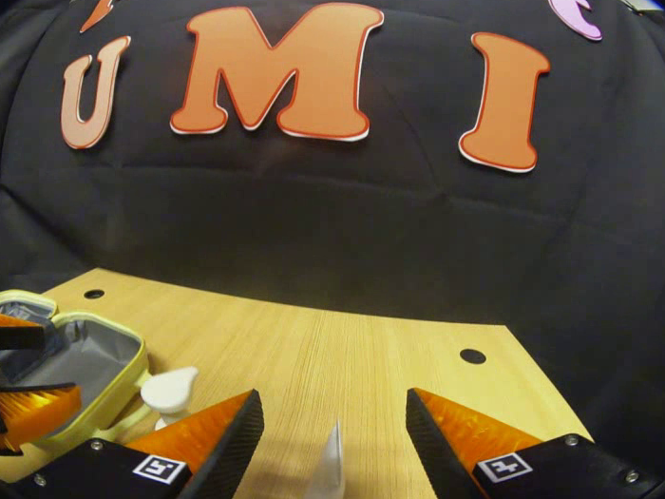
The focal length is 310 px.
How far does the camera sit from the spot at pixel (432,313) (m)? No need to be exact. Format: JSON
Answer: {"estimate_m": 0.58}
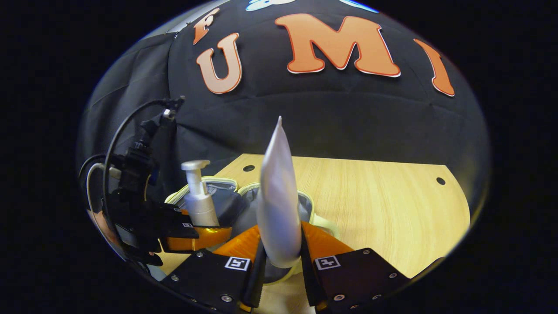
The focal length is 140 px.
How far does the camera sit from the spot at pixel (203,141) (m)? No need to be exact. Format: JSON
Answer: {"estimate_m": 0.73}
